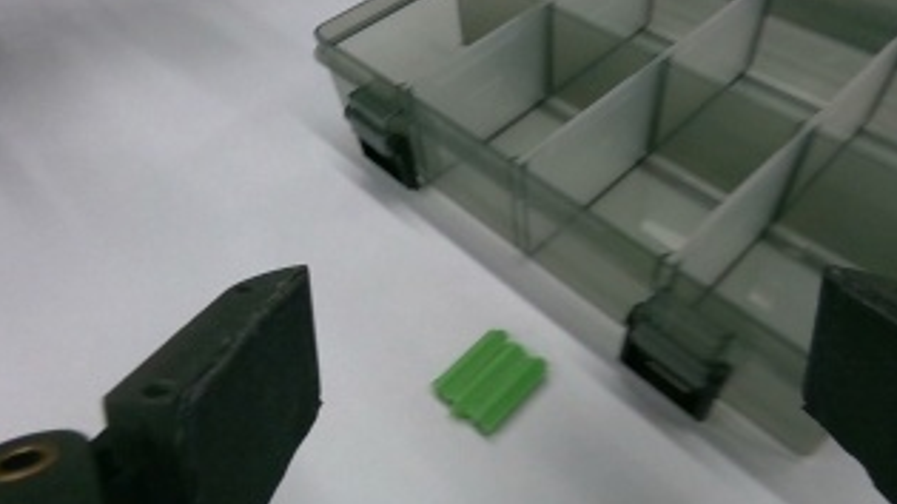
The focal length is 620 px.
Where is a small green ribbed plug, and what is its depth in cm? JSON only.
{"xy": [491, 380], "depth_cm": 16.8}
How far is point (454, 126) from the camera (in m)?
0.172
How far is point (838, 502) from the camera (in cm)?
14.4
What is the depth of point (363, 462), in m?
0.158
